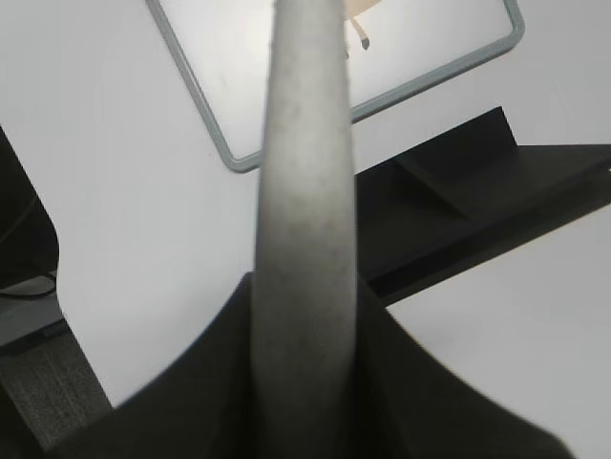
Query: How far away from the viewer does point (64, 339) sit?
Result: 44.3 inches.
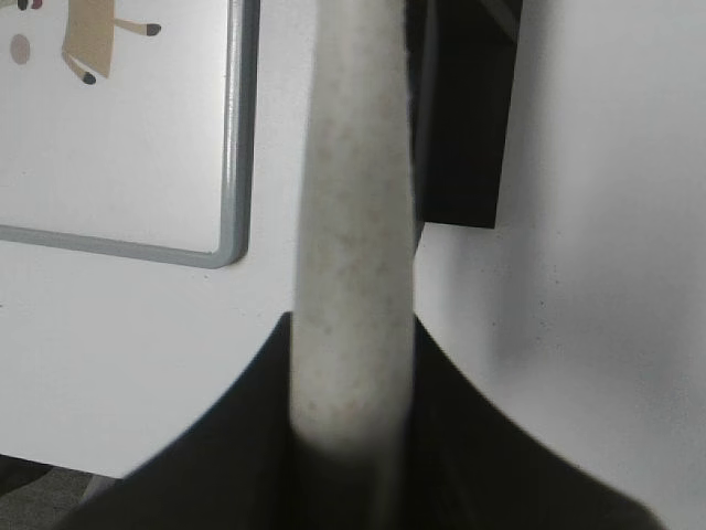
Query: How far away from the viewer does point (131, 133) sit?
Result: 9.7 inches.
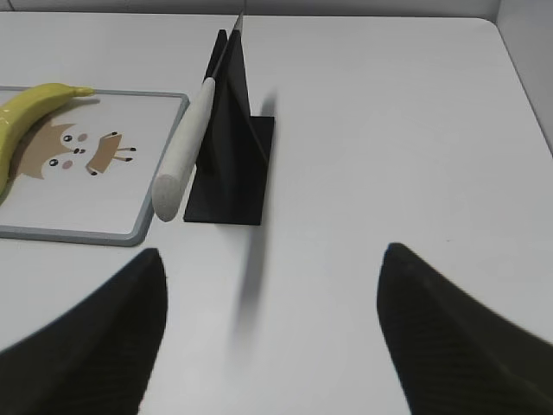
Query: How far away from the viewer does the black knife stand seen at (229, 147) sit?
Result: 15.5 inches.
